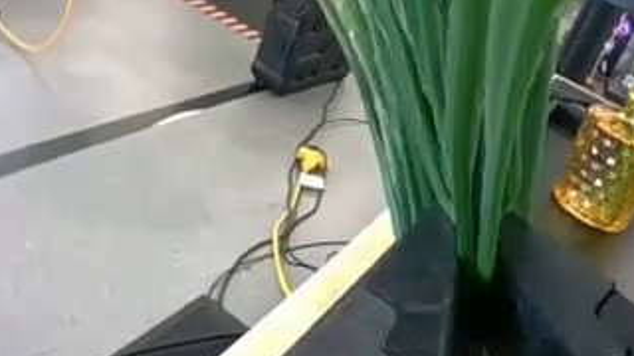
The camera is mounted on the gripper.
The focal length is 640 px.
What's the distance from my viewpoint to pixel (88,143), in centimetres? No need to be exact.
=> 181 cm.
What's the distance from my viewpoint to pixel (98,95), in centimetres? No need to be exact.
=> 203 cm.
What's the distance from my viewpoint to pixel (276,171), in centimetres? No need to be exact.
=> 199 cm.
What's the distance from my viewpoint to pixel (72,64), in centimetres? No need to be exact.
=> 214 cm.
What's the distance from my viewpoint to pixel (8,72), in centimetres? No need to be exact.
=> 200 cm.
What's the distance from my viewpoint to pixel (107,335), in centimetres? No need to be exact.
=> 132 cm.
